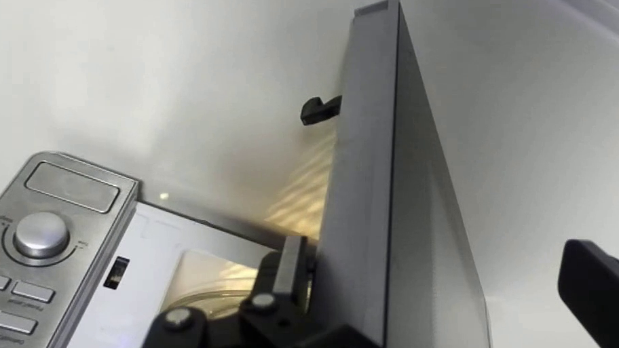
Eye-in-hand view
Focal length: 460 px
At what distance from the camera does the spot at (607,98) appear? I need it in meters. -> 0.29m or so.
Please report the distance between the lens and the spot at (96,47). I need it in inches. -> Approximately 13in.
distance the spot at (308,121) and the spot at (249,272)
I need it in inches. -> About 7in, straight-line.
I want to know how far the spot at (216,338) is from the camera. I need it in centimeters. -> Depth: 11cm.
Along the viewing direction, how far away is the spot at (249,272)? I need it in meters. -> Roughly 0.43m from the viewpoint.
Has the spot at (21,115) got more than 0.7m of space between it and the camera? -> No.
